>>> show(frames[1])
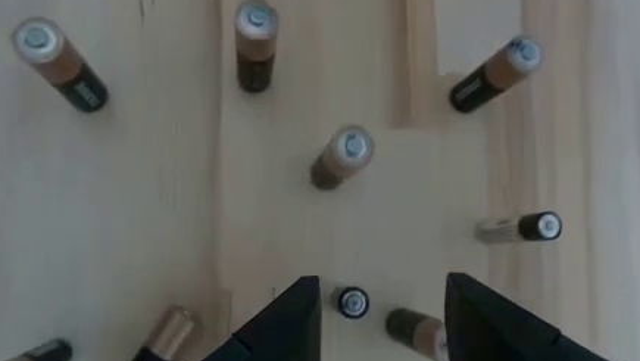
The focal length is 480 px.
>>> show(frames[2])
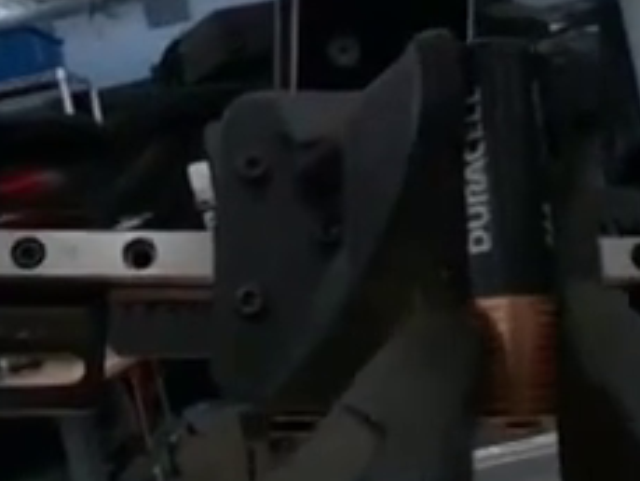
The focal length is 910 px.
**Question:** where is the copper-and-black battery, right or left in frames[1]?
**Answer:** left

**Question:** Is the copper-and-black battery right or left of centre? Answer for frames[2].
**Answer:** right

